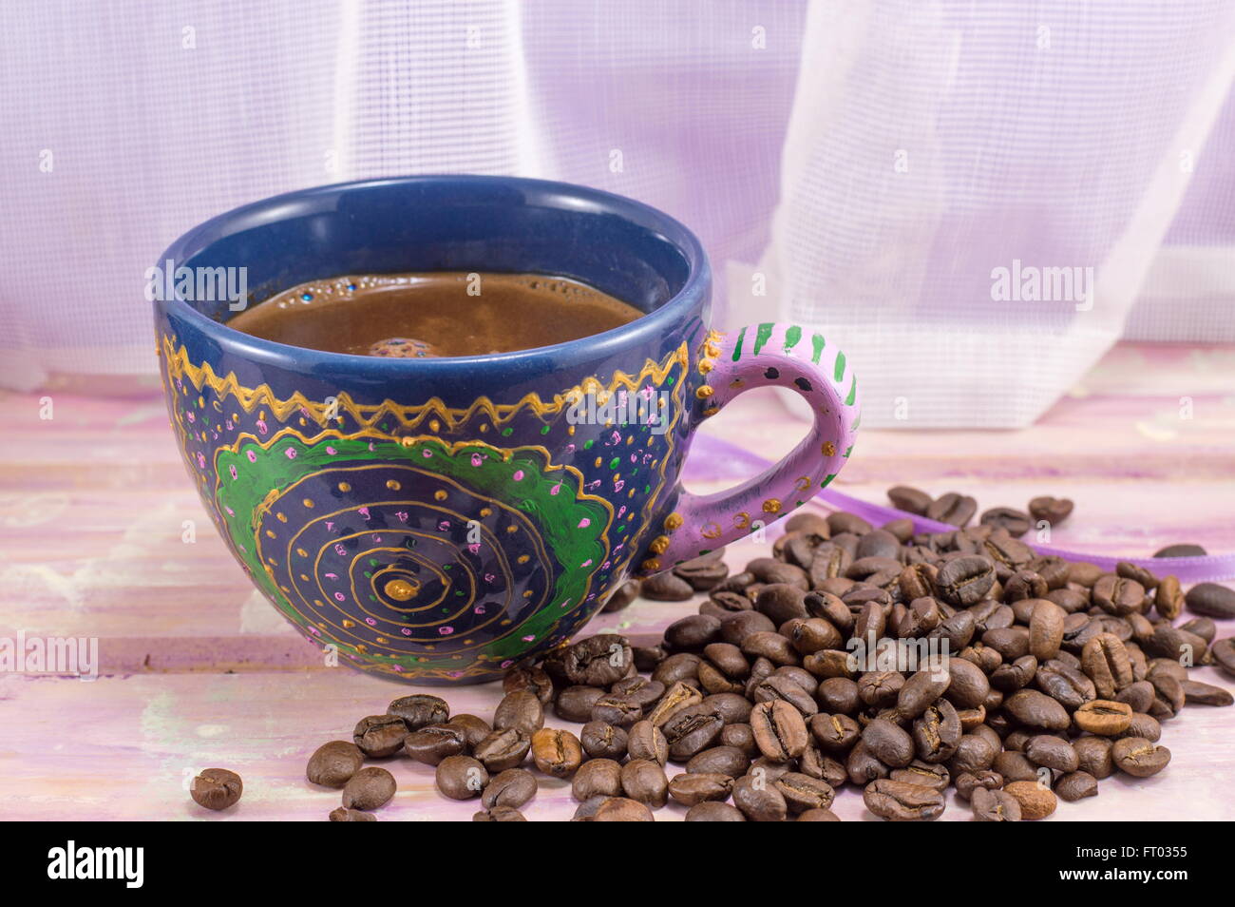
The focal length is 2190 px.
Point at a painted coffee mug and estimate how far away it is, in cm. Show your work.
Location: (470, 437)
Endpoints: (174, 423), (856, 423)
Size in pixels = 856 - 174 = 682 px
Actual size ≈ 9.6 cm
Depth = focal length × actual size / size in pixels = 2190 × 9.6 / 682 = 30.8 cm
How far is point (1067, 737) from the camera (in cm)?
32.6
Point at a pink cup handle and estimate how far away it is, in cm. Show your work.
Location: (786, 476)
Endpoints: (647, 575), (820, 335)
Size in pixels = √((820 - 647)² + (575 - 335)²) = 296 px
Actual size ≈ 4.3 cm
Depth = focal length × actual size / size in pixels = 2190 × 4.3 / 296 = 31.8 cm
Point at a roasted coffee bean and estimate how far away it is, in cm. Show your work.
Location: (902, 800)
Endpoints: (863, 795), (942, 807)
Size in pixels = √((942 - 863)² + (807 - 795)²) = 80 px
Actual size ≈ 1.1 cm
Depth = focal length × actual size / size in pixels = 2190 × 1.1 / 80 = 30.1 cm
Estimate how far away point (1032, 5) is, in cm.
41.8
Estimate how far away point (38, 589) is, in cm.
36.3
